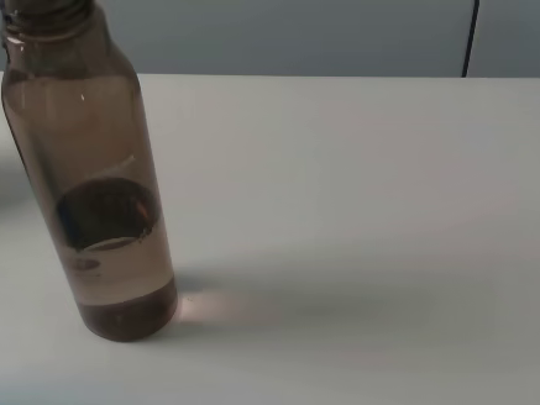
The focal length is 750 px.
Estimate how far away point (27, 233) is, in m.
0.52
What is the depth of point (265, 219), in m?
0.53
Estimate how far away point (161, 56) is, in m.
0.78
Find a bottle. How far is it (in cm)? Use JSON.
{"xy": [72, 93], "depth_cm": 32.9}
